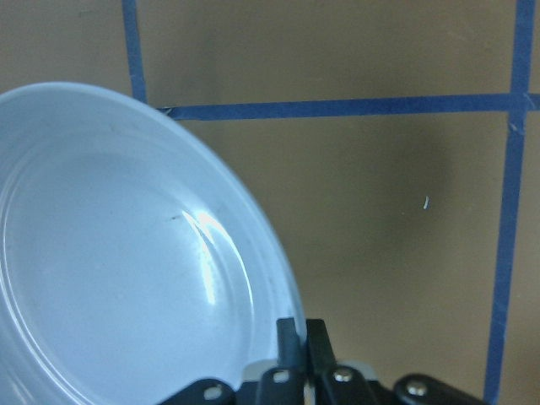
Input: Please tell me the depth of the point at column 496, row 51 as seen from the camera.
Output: ~22.5 cm
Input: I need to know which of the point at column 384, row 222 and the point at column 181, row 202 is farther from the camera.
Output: the point at column 384, row 222
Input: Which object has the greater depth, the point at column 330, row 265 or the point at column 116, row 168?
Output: the point at column 330, row 265
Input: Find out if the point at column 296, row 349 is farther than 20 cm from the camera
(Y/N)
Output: N
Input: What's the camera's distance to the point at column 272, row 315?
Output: ~17.3 cm
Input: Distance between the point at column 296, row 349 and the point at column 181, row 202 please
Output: ~8.6 cm
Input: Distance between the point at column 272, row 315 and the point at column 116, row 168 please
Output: ~9.7 cm
